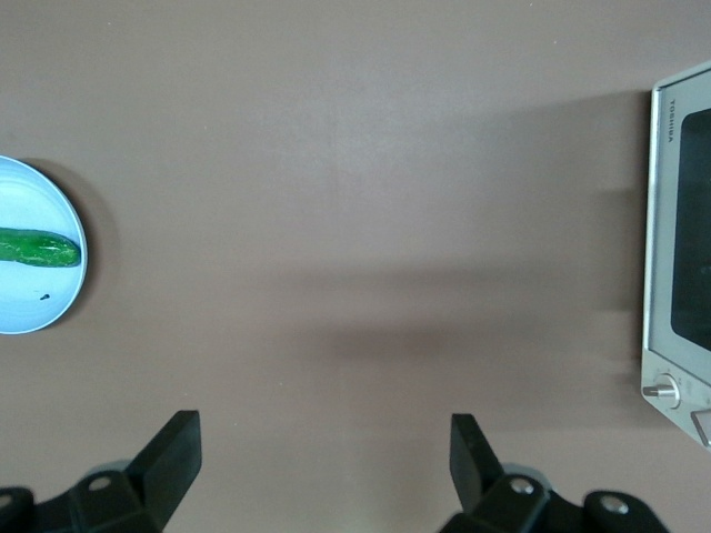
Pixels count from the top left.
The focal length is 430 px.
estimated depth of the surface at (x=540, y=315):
537 millimeters
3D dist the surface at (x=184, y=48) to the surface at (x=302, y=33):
143 millimeters
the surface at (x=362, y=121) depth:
509 millimeters
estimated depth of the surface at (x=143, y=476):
104 millimeters
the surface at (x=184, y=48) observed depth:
506 millimeters
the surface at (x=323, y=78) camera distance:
503 millimeters
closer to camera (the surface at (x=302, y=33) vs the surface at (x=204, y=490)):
The surface at (x=302, y=33)
